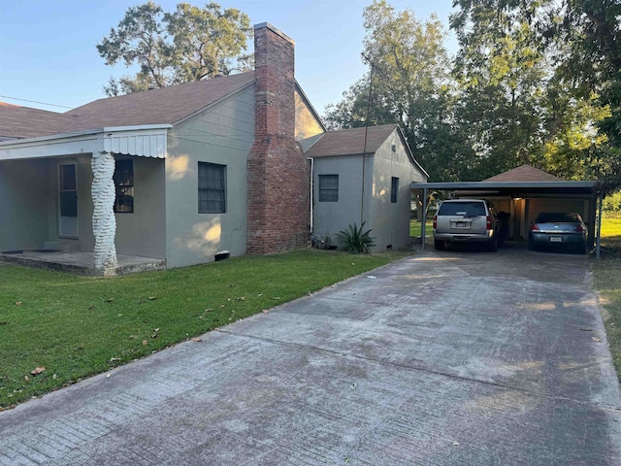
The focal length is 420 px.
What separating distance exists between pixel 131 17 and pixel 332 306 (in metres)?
32.9

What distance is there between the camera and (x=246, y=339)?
5082 millimetres

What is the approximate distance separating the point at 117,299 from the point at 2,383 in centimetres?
310

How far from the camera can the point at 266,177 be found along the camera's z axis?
1212 cm

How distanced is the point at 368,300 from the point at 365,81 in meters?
26.6

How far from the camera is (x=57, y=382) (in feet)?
12.4

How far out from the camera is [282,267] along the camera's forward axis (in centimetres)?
1006

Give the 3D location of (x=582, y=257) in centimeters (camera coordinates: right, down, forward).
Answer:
(849, 77, 1323)

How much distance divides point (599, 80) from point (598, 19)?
289 centimetres

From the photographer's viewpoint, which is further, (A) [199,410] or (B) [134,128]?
(B) [134,128]

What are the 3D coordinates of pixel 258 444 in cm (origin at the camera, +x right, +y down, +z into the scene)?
(-35, 143, 287)

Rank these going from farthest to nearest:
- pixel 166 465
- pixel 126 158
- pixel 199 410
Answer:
pixel 126 158, pixel 199 410, pixel 166 465

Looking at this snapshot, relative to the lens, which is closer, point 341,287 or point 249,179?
point 341,287

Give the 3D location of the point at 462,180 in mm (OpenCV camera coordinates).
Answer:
(9109, -3172, 25453)

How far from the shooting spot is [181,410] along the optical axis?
3.35 meters

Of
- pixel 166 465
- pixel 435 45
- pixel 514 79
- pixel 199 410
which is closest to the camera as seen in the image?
pixel 166 465

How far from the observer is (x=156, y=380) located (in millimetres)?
3928

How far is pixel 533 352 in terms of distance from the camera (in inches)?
183

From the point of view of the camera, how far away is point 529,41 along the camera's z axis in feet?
47.4

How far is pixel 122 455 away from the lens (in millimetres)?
2742

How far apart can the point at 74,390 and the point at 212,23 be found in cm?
3308

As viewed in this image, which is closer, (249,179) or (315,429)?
(315,429)

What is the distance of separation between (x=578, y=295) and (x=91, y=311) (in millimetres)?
8067
